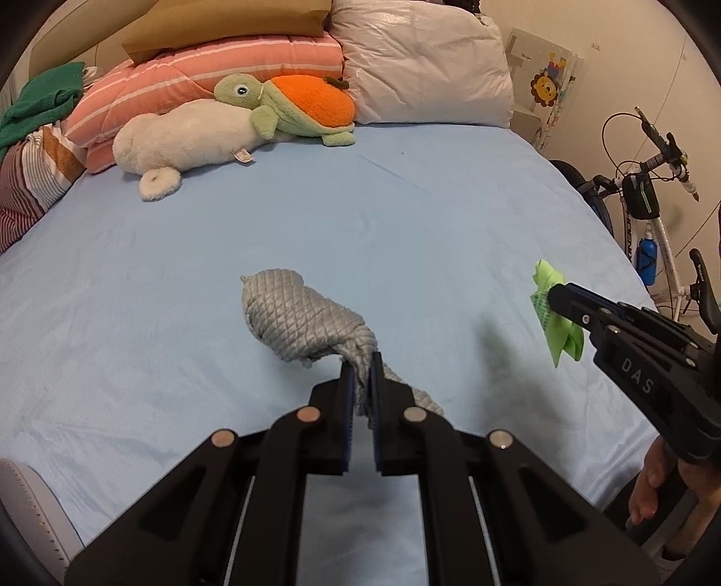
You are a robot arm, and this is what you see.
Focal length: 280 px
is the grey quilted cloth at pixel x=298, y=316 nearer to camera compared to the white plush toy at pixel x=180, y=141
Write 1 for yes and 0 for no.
1
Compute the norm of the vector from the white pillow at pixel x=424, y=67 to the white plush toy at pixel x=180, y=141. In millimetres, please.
~452 mm
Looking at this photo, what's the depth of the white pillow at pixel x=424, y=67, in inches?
~15.5 in
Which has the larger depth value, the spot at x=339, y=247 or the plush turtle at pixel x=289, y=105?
the plush turtle at pixel x=289, y=105
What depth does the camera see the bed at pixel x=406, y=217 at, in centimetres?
~33.7 cm
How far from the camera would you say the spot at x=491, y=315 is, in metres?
~0.275 m
